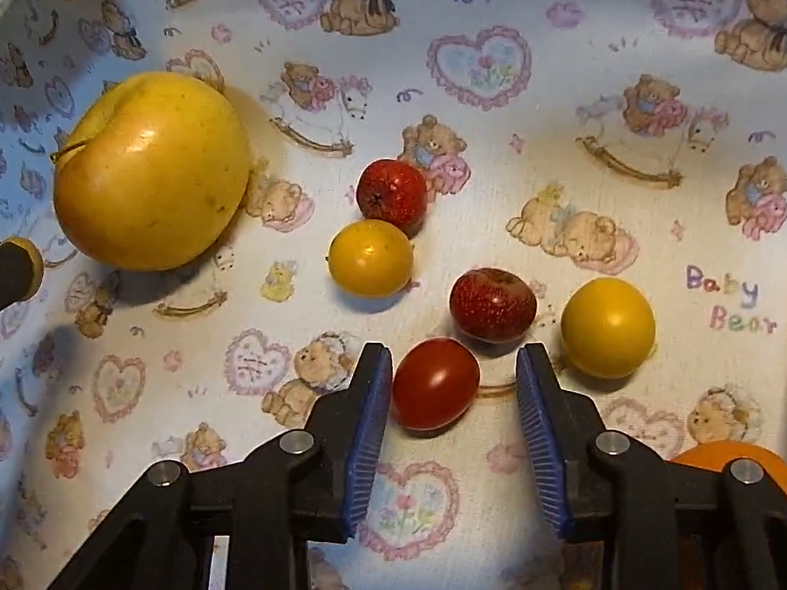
[request] If you cut the photo vertically between the small yellow fruit at x=608, y=322 and the red tomato at x=435, y=386, would the red tomato at x=435, y=386 be on the right-hand piece?
[reply] no
[request] Of the small yellow fruit at x=608, y=322 or the red tomato at x=435, y=386, which one would someone be wrong to call the one on the right in this photo?
[reply] the red tomato
